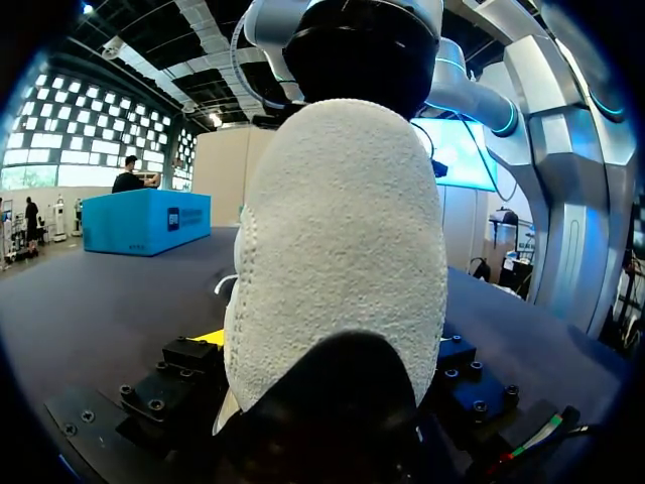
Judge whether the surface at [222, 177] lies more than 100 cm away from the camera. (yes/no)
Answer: Yes
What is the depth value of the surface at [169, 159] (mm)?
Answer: About 4827 mm
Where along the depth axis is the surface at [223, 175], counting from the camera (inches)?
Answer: About 91.1 in
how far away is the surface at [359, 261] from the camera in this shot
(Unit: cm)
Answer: About 4.8 cm
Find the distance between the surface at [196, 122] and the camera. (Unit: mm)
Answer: About 5072 mm
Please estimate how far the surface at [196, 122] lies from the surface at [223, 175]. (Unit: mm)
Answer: About 4991 mm
